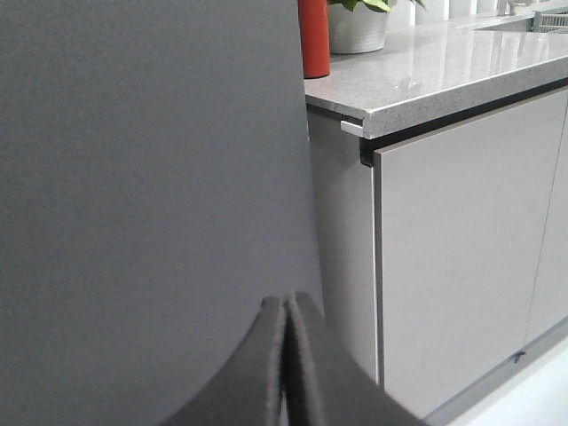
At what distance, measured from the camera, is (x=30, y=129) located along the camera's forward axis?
40.4cm

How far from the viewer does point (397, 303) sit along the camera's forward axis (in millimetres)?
845

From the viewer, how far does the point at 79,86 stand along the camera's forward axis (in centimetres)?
41.1

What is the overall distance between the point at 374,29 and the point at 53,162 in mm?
926

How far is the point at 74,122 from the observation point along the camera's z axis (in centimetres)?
42.0

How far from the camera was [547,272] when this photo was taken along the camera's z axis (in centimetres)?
117.9

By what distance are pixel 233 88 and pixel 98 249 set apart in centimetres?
23.8

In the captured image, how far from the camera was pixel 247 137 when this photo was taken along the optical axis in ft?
1.796

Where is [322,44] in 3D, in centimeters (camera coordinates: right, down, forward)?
(6.9, -31.4, 86.2)

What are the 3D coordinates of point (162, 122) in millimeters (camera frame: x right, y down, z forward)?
(-136, -88, 474)

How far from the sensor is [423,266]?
0.847 m

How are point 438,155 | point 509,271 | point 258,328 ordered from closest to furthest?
point 258,328
point 438,155
point 509,271

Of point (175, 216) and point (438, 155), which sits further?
point (438, 155)

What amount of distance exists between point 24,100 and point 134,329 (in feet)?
0.939

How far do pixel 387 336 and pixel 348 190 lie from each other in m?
0.323

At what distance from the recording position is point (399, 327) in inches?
34.65

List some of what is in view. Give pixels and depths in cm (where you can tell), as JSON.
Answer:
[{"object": "red cylinder", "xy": [312, 35], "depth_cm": 84.1}, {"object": "plant pot", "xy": [355, 27]}]
